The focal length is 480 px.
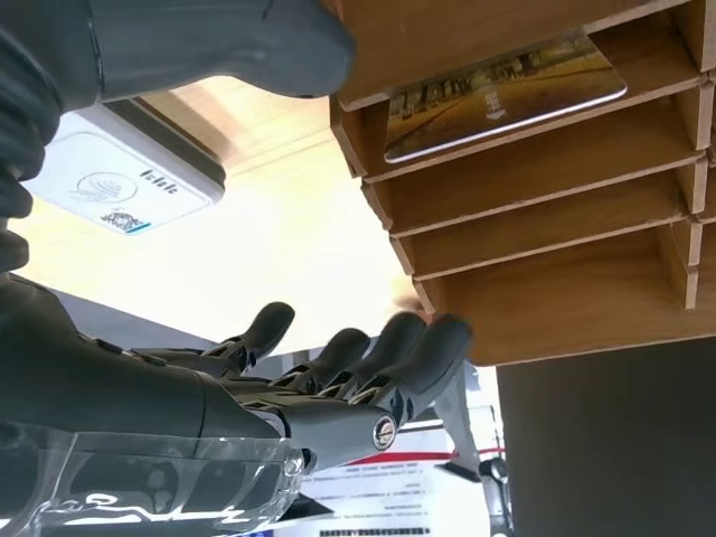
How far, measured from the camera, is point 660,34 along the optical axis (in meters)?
0.150

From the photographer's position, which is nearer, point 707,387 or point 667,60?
point 667,60

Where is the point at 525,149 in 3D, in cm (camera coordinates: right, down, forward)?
(6.2, -4.4, 17.8)

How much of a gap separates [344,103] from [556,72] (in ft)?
0.205

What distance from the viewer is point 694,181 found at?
161 millimetres

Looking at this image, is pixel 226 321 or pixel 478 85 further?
pixel 226 321

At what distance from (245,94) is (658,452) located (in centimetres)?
28.0

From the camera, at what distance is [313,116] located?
0.277 m

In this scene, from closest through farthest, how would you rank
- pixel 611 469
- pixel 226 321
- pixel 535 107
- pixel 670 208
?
pixel 535 107 → pixel 670 208 → pixel 611 469 → pixel 226 321

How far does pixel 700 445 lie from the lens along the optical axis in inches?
9.27

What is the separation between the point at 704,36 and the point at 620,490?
0.667 feet

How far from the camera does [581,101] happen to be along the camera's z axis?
0.357 ft

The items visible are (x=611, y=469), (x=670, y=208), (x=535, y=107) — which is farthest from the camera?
(x=611, y=469)

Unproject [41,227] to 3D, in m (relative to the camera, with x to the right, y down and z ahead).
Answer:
(-0.234, -0.030, 0.351)

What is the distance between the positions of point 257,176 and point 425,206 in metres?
0.173

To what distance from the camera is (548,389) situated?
0.899 feet

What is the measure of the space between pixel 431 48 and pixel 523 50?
27 millimetres

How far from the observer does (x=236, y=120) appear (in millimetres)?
272

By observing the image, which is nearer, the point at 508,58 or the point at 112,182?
the point at 508,58

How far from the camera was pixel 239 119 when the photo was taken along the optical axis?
10.68 inches

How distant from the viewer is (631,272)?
22.0cm

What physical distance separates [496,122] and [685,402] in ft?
0.716

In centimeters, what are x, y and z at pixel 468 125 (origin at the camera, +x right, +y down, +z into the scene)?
(2.7, -3.4, 11.7)
